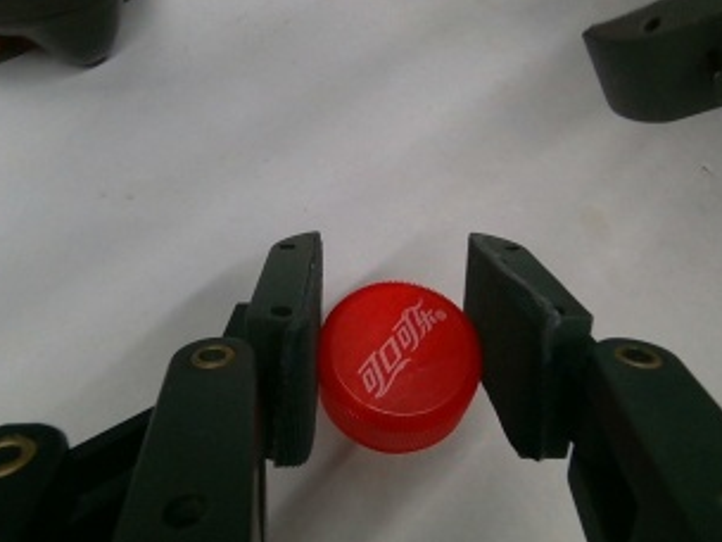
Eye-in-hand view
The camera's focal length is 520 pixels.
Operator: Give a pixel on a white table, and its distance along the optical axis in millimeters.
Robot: column 96, row 227, 118 millimeters
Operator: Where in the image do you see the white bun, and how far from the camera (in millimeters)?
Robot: white bun not found
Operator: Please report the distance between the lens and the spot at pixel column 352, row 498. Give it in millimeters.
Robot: 110 millimeters
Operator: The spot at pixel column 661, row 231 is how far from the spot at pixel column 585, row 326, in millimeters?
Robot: 94 millimeters
